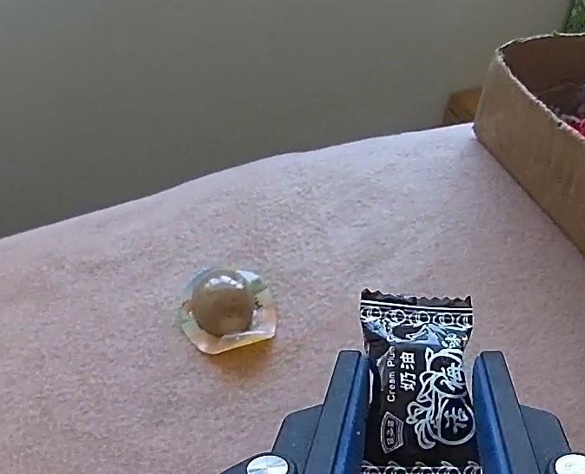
**Question:** need distance the spot at (329, 227) to the spot at (29, 108)
[cm] Answer in JSON.
**Answer:** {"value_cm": 49.7}

**Question:** Along the viewing direction, how far away is the spot at (560, 213) (cm)? Answer in JSON.
**Answer:** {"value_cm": 25.1}

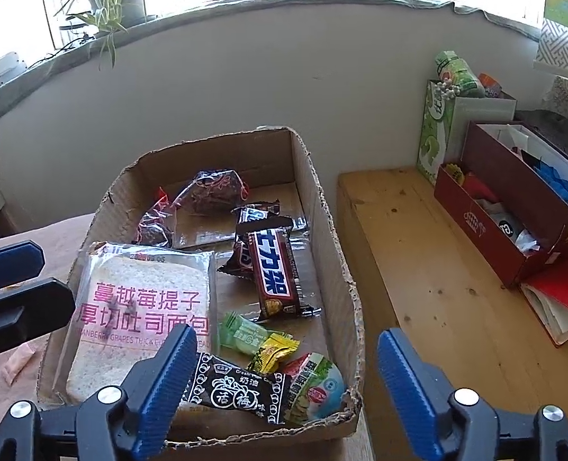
**Question:** need distance the spot at (371, 454) to the spot at (436, 10)
[cm] Answer in JSON.
**Answer:** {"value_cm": 77.8}

**Question:** Along the viewing direction, how far away is the spot at (371, 454) (cm)? Answer in JSON.
**Answer:** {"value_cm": 15.1}

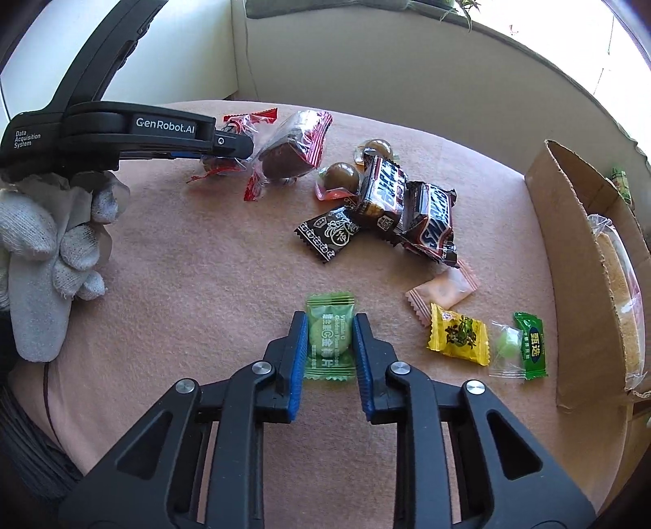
**Question:** need distance the spot at (363, 131) to the spot at (365, 71)
[cm] Answer in JSON.
**Answer:** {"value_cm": 42.6}

**Question:** Along the viewing direction, how far away is the spot at (365, 71) (cm)? Answer in JSON.
**Answer:** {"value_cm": 49.4}

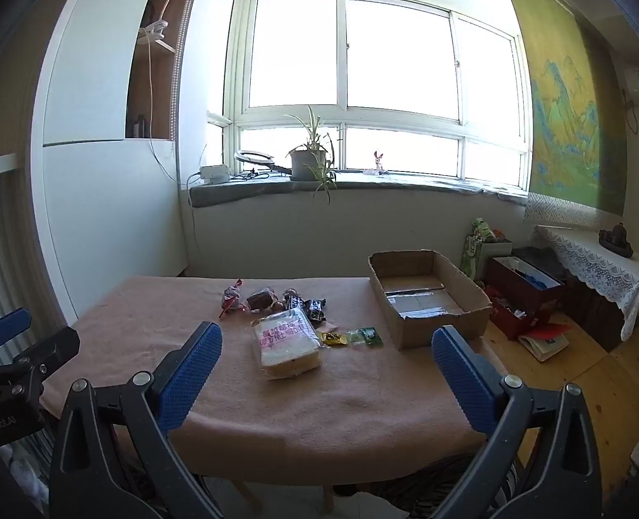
**Question:** need distance the spot at (356, 101) to the spot at (154, 290)
[cm] Answer in JSON.
**Answer:** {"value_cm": 159.2}

**Question:** Along the viewing direction, how far away is the spot at (448, 210) (cm)? Answer in JSON.
**Answer:** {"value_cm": 92.7}

